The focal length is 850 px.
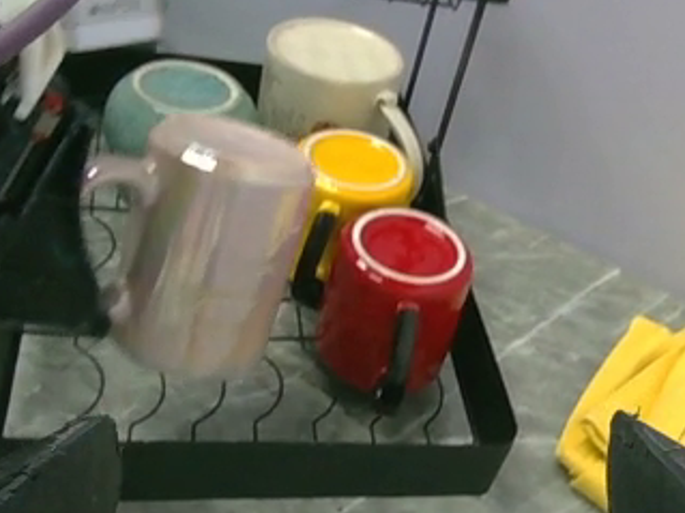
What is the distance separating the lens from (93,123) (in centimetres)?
35.5

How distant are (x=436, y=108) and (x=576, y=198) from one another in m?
0.143

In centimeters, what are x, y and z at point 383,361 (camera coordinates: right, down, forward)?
(2.5, 6.4, 50.5)

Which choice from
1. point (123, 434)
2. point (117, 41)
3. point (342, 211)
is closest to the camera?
point (117, 41)

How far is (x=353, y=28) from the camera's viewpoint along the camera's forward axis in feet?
2.158

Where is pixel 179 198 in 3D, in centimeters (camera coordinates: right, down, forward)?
(-7.4, -2.6, 39.2)

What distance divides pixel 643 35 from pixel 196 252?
1.335 feet

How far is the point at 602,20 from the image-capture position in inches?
25.28

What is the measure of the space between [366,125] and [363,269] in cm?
16.3

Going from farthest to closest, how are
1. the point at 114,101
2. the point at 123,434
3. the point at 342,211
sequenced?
the point at 114,101
the point at 342,211
the point at 123,434

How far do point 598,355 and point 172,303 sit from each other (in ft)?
1.172

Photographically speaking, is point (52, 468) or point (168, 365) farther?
point (168, 365)

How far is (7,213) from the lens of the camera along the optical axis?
351mm

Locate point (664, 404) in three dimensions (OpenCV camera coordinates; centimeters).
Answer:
(21.6, 9.9, 54.8)

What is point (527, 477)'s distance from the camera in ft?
1.727

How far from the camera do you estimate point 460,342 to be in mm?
551

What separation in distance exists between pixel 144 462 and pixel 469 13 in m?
0.454

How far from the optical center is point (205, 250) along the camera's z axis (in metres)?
0.397

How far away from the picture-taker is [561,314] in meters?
0.659

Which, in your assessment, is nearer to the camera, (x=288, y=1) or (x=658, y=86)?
(x=658, y=86)

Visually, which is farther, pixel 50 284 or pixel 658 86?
pixel 658 86

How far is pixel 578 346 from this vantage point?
2.081ft

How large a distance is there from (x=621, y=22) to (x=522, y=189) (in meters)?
0.165
